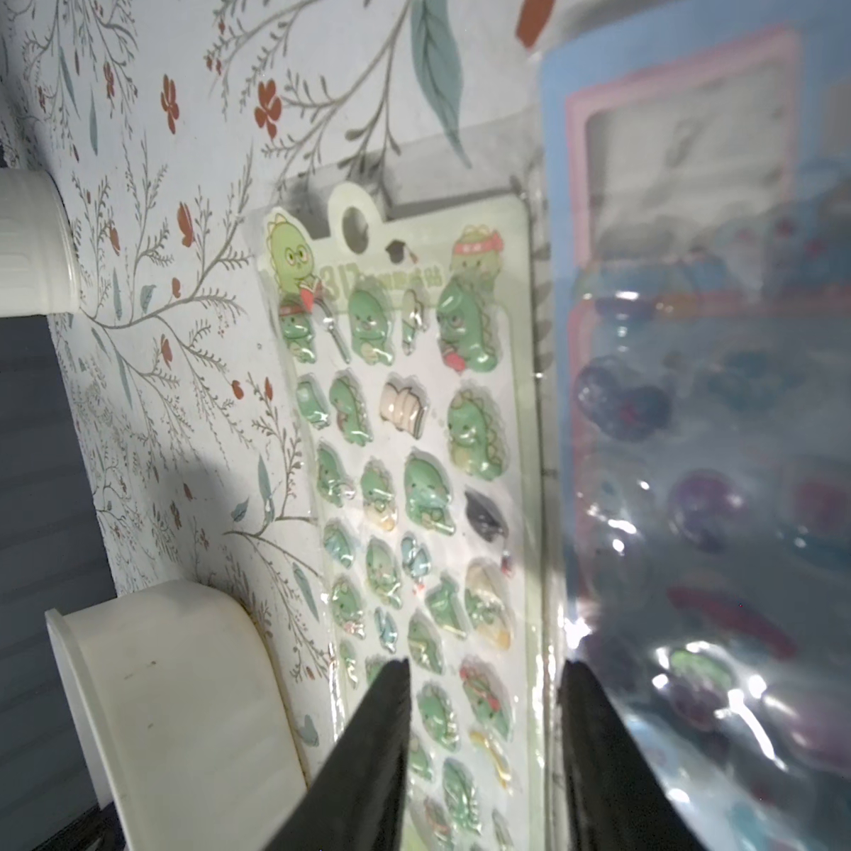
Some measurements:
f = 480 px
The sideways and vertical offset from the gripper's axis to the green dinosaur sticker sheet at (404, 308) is 21 millimeters left and 59 millimeters up.
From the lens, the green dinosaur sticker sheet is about 113 millimeters away.
